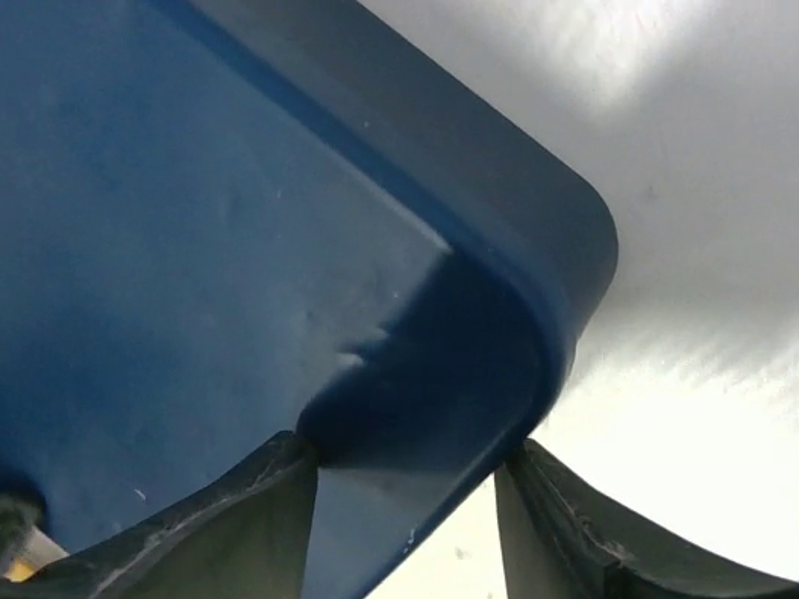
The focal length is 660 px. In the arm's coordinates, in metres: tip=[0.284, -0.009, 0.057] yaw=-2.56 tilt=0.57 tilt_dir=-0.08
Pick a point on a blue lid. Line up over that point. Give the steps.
Blue lid: at (200, 234)
Where the gripper would land: (403, 443)
Error right in the image ≈ -0.041 m
Error up in the image ≈ 0.046 m
Image right, in the arm's axes = (cos(yaw), sin(yaw)) = (cos(-2.56), sin(-2.56)) = (-0.836, -0.549)
Image up, in the arm's axes = (-sin(yaw), cos(yaw)) = (0.549, -0.836)
Move = error right × image right + error up × image up = -0.041 × (-0.836, -0.549) + 0.046 × (0.549, -0.836) = (0.060, -0.016) m
Goal = tip + move = (0.284, -0.009) + (0.060, -0.016) = (0.344, -0.025) m
Distance to move = √(0.060² + (-0.016)²) = 0.062 m
Lined up to begin with (within 0.02 m)? 0.062 ≥ 0.02, so no
